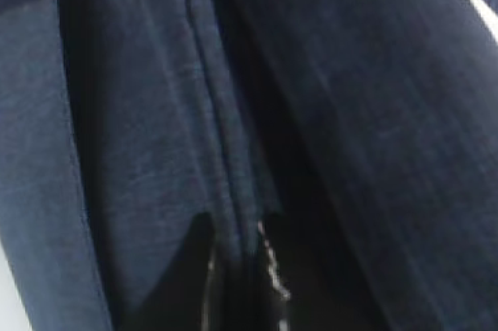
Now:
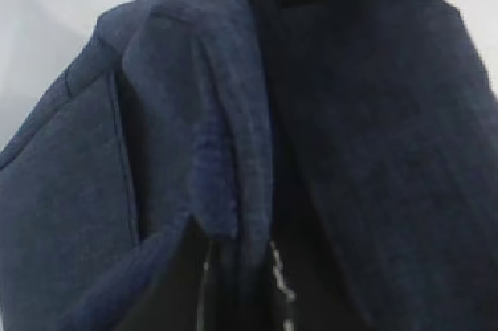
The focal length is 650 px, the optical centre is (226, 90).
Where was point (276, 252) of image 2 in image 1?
on the gripper
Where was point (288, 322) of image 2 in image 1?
on the gripper
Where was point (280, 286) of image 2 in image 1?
on the gripper
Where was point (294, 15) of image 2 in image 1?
out of view
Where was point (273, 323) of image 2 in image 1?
on the gripper
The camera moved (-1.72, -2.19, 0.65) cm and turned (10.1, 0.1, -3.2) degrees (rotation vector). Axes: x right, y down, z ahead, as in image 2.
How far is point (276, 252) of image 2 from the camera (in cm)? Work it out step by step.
In image 1: it moves with the camera, so can't triangulate
Estimated depth ≈ 10.1 cm
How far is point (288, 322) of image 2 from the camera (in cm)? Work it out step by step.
In image 1: it moves with the camera, so can't triangulate
Estimated depth ≈ 8.4 cm
